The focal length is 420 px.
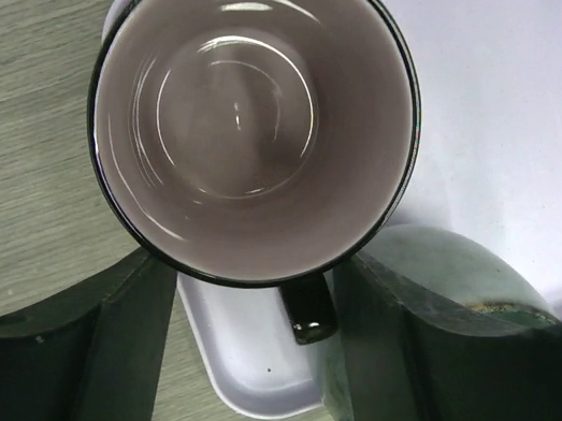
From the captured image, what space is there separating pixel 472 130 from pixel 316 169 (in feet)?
0.354

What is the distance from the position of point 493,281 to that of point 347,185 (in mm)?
61

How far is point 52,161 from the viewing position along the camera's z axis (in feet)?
0.603

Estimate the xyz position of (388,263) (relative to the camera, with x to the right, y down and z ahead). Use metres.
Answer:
(0.040, 0.020, 0.161)

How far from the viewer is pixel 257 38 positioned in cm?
13.7

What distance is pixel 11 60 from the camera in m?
0.170

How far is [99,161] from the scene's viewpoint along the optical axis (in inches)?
4.16

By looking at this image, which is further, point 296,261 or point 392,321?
point 296,261

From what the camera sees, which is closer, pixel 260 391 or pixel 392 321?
pixel 392 321

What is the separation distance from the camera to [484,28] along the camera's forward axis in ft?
0.668

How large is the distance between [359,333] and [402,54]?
0.241 feet

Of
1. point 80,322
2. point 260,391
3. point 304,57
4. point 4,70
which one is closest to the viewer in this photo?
point 80,322

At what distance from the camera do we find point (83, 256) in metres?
0.197

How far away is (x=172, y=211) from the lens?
131 mm

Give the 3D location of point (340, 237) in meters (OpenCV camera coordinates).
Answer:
(0.017, 0.008, 0.126)

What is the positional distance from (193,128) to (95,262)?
93mm

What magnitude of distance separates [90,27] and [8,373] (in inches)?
6.50

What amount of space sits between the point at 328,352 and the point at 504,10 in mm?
180

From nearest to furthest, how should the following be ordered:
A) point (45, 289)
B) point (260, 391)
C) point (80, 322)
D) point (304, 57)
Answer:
point (80, 322)
point (304, 57)
point (45, 289)
point (260, 391)

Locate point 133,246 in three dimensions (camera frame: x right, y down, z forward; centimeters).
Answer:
(-7.1, 1.7, 20.1)

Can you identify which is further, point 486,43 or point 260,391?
point 260,391

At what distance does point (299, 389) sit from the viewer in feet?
0.761

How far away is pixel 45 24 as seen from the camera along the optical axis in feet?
0.557
